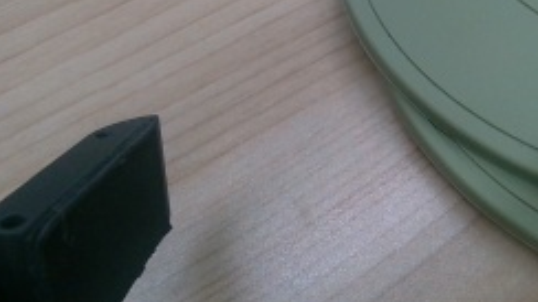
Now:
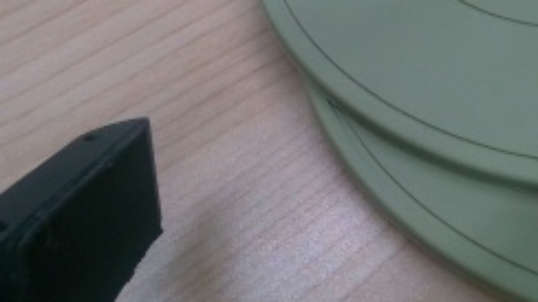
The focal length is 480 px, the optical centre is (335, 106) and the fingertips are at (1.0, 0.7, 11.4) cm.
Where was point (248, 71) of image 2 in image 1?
[322, 53]
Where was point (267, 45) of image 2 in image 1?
[342, 28]
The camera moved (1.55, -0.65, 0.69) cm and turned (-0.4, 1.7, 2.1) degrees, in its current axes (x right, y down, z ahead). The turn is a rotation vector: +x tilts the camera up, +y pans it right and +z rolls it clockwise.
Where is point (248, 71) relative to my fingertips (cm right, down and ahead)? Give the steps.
Same point in image 1: (322, 53)
Lens distortion: small
Corrected for the turn = (322, 53) rotated by (0.4, -1.7, -2.1) degrees = (306, 50)
Parallax in x = 306 - 248 = 58 px
Pixels from centre = 306 - 335 = -29 px
Depth = (focal length × move right - pixels from centre × move ahead) / parallax = (480 × 1.55 - (-29) × 0.69) / 58 = (744 - (-20.01)) / 58 = 764.01 / 58 = 13.2 cm
Right of the camera = (x - centre x) × depth / focal length = (248 - 335) × 13.2 / 480 = -2.4 cm
Down from the camera = (y - centre y) × depth / focal length = (71 - 106) × 13.2 / 480 = -1.0 cm
Offset = (right, down, depth) - fingertips = (-2.4, -1.0, 13.2) - (1.0, 0.7, 11.4) = (-3.4, -1.7, 1.8) cm
Between the fingers? no
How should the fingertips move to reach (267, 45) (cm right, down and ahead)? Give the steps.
Same point in image 1: (342, 28)
Lens distortion: small
Corrected for the turn = (342, 28) rotated by (0.4, -1.7, -2.1) degrees = (325, 25)
Parallax in x = 325 - 267 = 58 px
Pixels from centre = 325 - 335 = -10 px
Depth = (focal length × move right - pixels from centre × move ahead) / parallax = (480 × 1.55 - (-10) × 0.69) / 58 = (744 - (-6.9)) / 58 = 750.9 / 58 = 12.9 cm
Right of the camera = (x - centre x) × depth / focal length = (267 - 335) × 12.9 / 480 = -1.8 cm
Down from the camera = (y - centre y) × depth / focal length = (45 - 106) × 12.9 / 480 = -1.6 cm
Offset = (right, down, depth) - fingertips = (-1.8, -1.6, 12.9) - (1.0, 0.7, 11.4) = (-2.8, -2.3, 1.5) cm
Between the fingers? no
